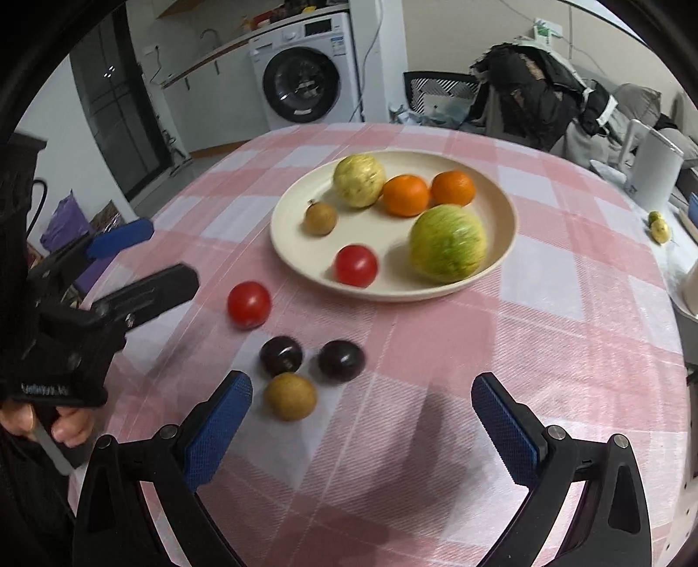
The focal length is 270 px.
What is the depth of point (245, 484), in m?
0.099
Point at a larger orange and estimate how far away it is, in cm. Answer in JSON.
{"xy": [405, 193], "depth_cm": 18.2}
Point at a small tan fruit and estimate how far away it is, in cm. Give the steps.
Position in the image: (321, 215)
Endpoints: (316, 235), (324, 202)
Size in the image = √((324 - 316)² + (235 - 202)²) = 34 px
True size ≈ 2.5 cm
Depth = focal length × true size / size in the image = 270 × 2.5 / 34 = 19.9 cm
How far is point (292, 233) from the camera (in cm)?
19.2
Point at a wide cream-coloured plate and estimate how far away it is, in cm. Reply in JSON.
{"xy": [369, 227], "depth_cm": 19.5}
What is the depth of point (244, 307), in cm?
14.2
